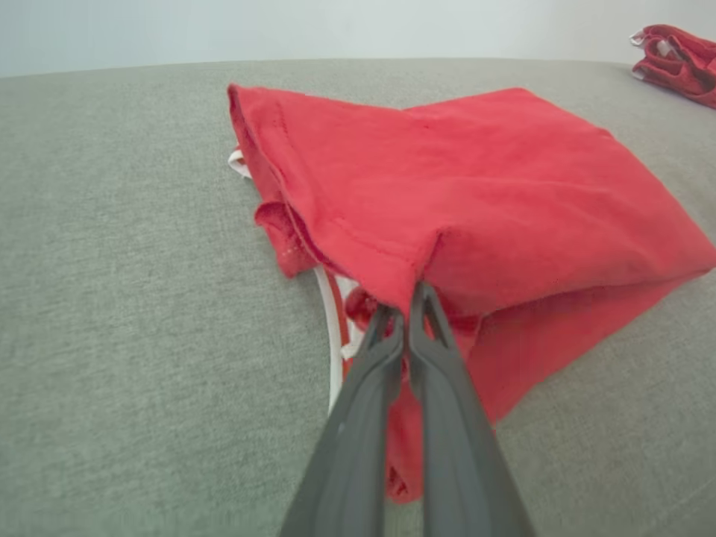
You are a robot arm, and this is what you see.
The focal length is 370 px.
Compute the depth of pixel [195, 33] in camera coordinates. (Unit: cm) 50.7
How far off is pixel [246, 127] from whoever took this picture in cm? 18.0
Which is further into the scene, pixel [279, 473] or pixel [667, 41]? pixel [667, 41]
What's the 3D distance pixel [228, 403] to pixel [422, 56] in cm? 63.7
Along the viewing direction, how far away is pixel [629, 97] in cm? 35.5
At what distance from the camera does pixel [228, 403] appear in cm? 12.9
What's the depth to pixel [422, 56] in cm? 60.0
